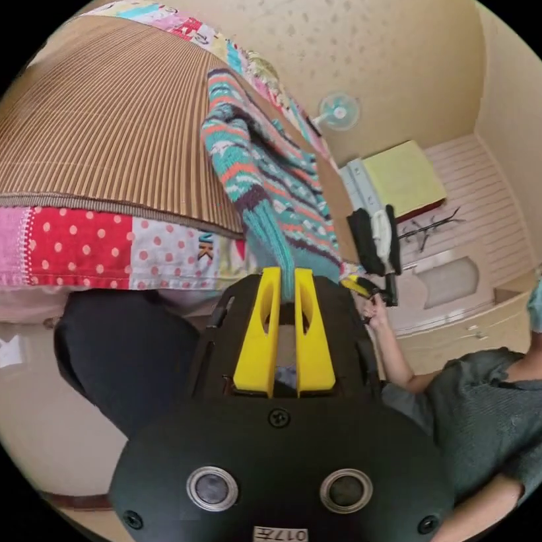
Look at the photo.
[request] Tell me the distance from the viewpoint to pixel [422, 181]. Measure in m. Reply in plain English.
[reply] 1.91 m from the camera.
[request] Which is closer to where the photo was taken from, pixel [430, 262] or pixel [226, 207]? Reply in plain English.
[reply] Pixel [226, 207] is in front.
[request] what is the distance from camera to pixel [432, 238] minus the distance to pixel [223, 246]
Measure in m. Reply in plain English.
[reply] Just about 1.79 m.
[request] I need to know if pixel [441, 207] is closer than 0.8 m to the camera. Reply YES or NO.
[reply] NO
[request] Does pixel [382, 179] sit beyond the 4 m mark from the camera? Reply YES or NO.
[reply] NO
